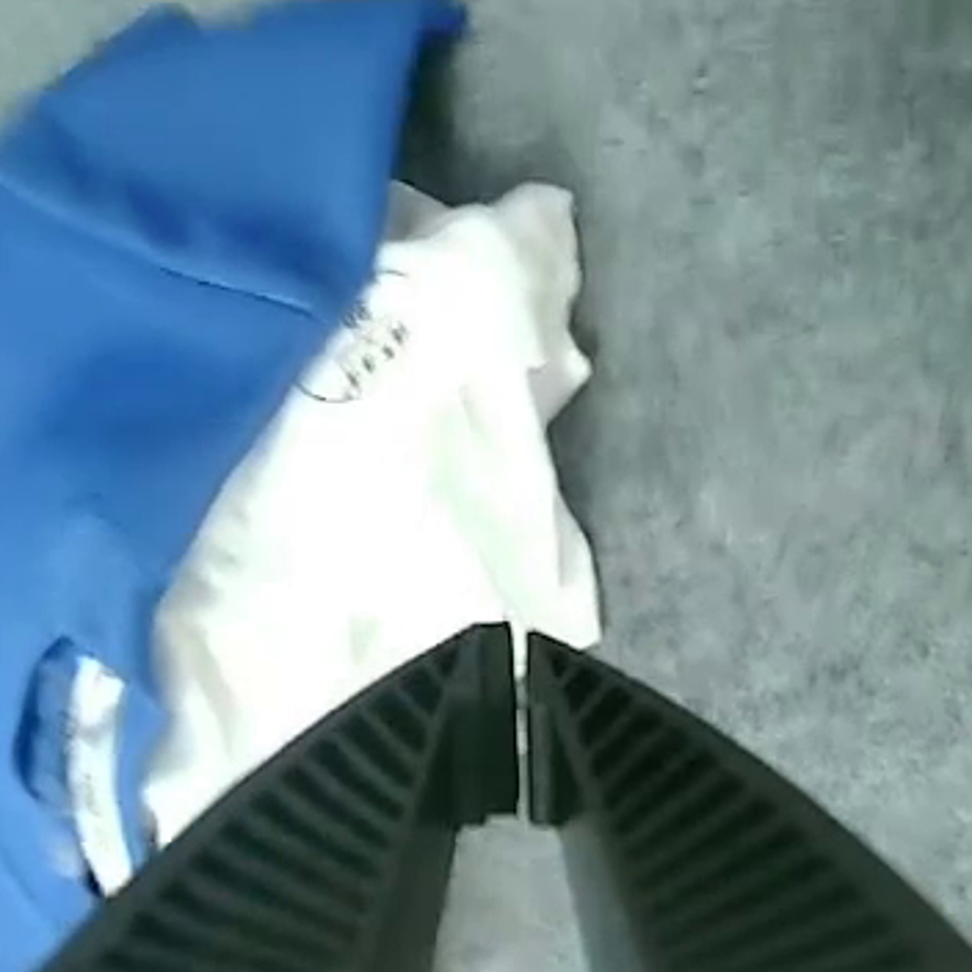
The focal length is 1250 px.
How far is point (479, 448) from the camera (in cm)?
25.2
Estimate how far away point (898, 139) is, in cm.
25.2
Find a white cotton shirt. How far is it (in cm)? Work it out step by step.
Location: (401, 531)
Edge pixels: (208, 516), (572, 516)
Size in the image = 572 − 208 = 364 px
Actual size ≈ 7.4 cm
Depth = focal length × actual size ÷ size in the image = 1250 × 7.4 ÷ 364 = 25.4 cm
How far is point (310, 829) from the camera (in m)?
0.100
